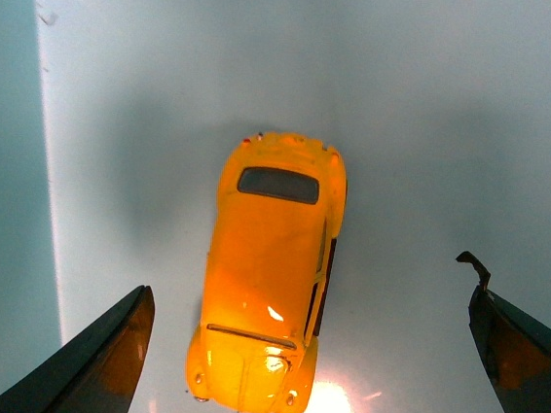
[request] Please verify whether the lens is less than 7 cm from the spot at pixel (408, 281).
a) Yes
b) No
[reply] b)
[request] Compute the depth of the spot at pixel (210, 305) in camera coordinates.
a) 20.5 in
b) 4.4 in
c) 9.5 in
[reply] b)
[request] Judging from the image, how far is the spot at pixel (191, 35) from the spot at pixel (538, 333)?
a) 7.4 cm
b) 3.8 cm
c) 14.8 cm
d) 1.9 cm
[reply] c)
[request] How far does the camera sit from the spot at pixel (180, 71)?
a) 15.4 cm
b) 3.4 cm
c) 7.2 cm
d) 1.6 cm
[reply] a)
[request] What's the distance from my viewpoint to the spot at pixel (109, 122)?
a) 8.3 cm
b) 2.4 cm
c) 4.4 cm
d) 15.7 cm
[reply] d)
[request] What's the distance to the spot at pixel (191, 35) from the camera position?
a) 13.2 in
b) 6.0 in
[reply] b)
